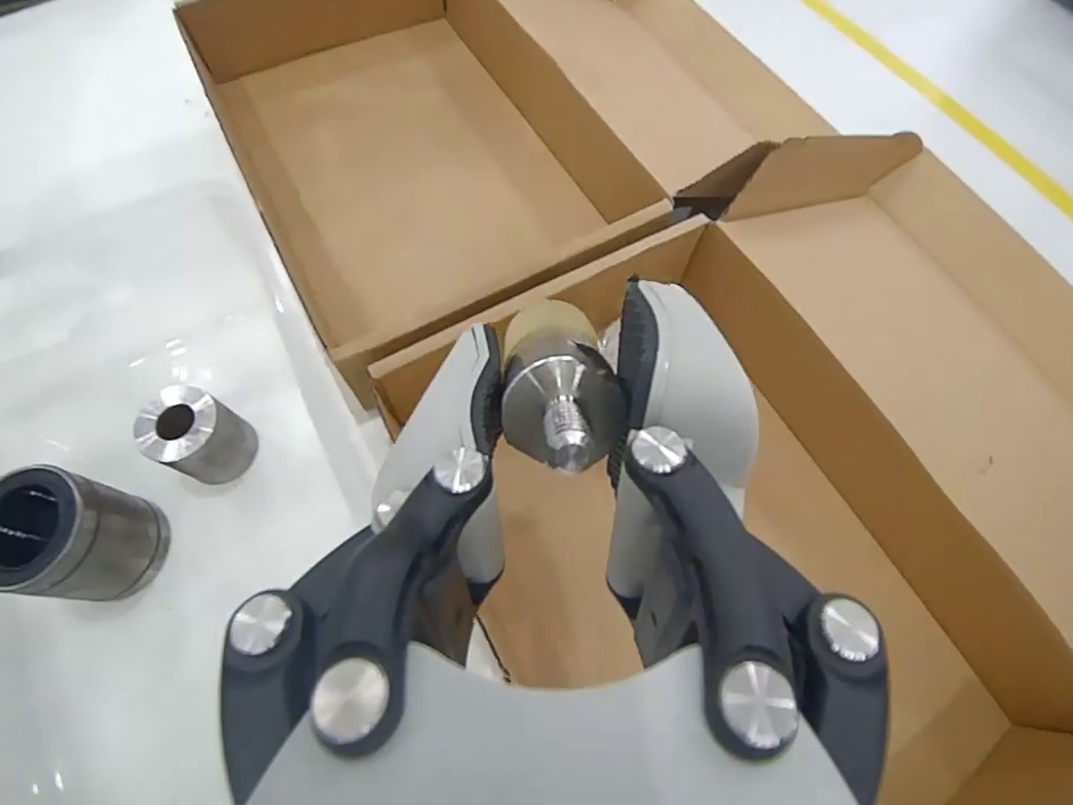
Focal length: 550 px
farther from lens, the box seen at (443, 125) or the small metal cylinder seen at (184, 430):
box
